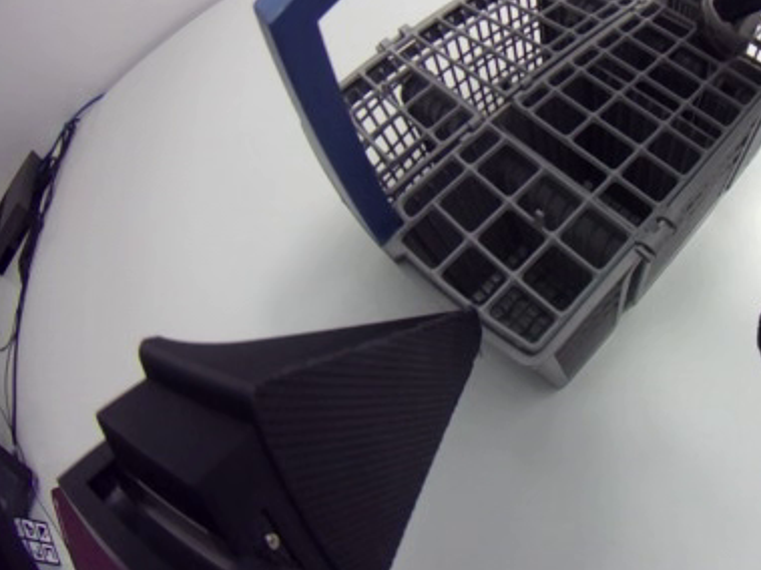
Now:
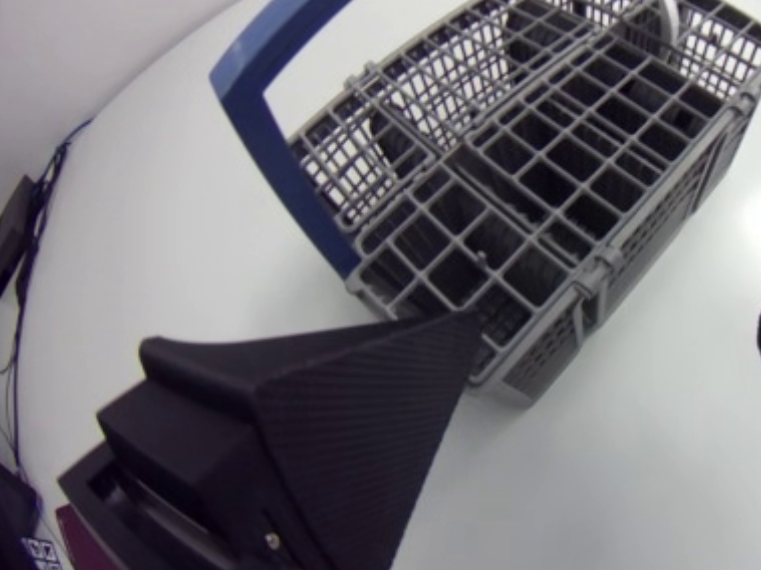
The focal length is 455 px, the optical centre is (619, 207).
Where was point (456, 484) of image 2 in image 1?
[469, 467]
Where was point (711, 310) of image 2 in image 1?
[736, 296]
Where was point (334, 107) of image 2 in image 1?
[367, 70]
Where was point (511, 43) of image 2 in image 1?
[551, 10]
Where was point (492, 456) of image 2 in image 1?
[508, 439]
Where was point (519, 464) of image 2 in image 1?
[534, 448]
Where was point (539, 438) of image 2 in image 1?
[556, 421]
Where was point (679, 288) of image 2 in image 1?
[704, 272]
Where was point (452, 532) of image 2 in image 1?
[462, 517]
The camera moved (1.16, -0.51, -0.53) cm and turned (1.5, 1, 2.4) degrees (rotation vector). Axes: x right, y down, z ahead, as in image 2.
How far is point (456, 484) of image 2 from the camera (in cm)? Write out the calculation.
In image 1: (469, 467)
Lens distortion: too large to triangulate
Estimated depth ≈ 20.6 cm
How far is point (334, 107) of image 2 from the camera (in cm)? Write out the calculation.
In image 1: (367, 70)
Lens distortion: too large to triangulate
Estimated depth ≈ 17.5 cm
